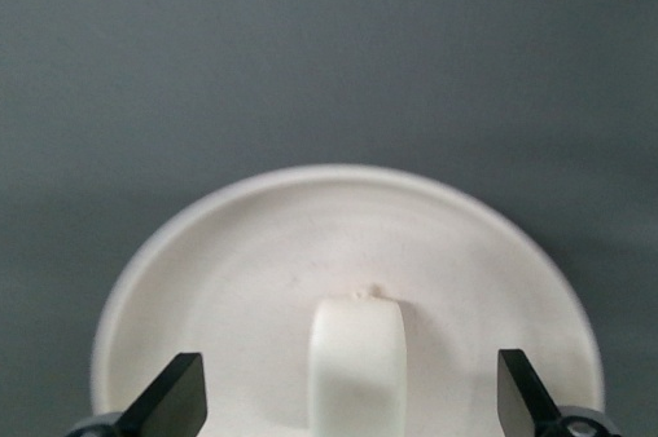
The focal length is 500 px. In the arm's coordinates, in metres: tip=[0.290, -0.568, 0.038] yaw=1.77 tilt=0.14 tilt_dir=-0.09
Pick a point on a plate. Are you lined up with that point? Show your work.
Plate: at (227, 285)
Spot straight below the gripper: (354, 378)
Error right in the picture ≈ -0.056 m
Error up in the picture ≈ 0.016 m
Picture right, in the arm's axes = (cos(yaw), sin(yaw)) = (cos(1.77), sin(1.77)) = (-0.198, 0.980)
Picture up, in the arm's axes = (-sin(yaw), cos(yaw)) = (-0.980, -0.198)
Move = error right × picture right + error up × picture up = -0.056 × (-0.198, 0.980) + 0.016 × (-0.980, -0.198) = (-0.005, -0.058) m
Target = tip + move = (0.290, -0.568) + (-0.005, -0.058) = (0.285, -0.626) m
Length of the move = √((-0.005)² + (-0.058)²) = 0.058 m
Lined up (within 0.02 m)? 0.058 ≥ 0.02, so no
